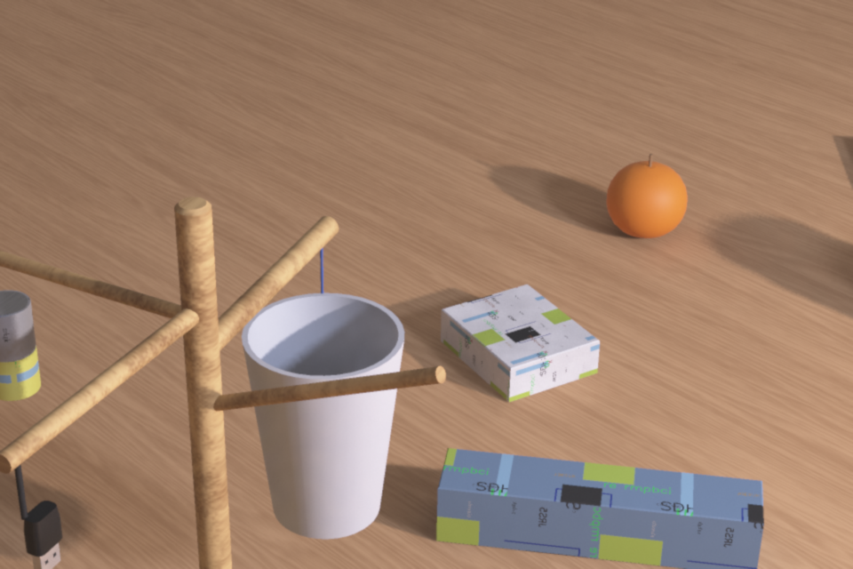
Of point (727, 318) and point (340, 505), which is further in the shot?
point (727, 318)

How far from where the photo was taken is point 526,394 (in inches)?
42.71

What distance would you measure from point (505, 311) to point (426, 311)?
7.5cm

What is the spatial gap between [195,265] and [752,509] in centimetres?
38.0

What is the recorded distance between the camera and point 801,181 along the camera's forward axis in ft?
4.52

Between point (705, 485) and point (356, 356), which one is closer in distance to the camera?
point (356, 356)

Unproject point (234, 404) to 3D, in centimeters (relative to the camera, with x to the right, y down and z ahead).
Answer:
(-8.9, 5.6, 74.7)

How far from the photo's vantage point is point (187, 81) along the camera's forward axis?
5.064 ft

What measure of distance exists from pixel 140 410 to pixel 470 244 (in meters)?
0.32

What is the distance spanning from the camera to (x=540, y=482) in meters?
0.94

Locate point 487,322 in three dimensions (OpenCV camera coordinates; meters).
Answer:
(0.042, 0.026, 1.117)

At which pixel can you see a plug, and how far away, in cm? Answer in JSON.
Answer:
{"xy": [43, 534], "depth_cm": 65.3}

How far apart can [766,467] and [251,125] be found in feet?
2.07

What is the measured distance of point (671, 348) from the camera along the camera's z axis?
1.14 metres

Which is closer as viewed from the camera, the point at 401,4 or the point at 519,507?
the point at 519,507

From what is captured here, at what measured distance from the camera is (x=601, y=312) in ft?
3.88

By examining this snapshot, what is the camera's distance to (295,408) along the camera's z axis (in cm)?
78.5

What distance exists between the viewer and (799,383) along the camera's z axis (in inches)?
43.55
